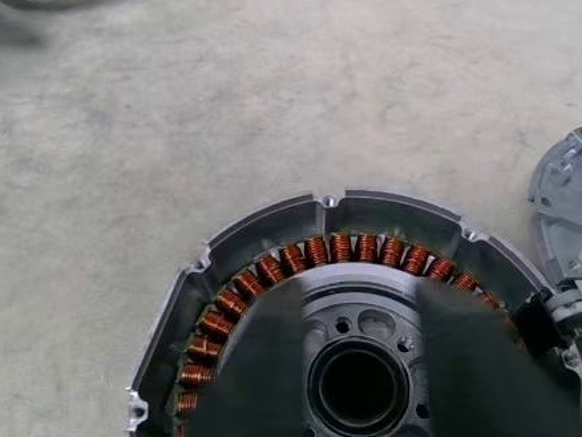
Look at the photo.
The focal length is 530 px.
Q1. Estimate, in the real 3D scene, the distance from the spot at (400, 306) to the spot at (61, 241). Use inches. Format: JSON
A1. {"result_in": 4}

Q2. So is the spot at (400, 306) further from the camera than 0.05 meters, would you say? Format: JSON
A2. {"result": true}

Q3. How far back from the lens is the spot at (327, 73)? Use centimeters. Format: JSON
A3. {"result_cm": 17}

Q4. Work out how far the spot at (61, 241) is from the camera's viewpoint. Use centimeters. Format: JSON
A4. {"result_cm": 14}

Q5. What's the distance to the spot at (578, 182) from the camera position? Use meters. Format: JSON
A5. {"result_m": 0.12}

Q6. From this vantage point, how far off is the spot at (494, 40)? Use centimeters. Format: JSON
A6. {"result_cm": 18}

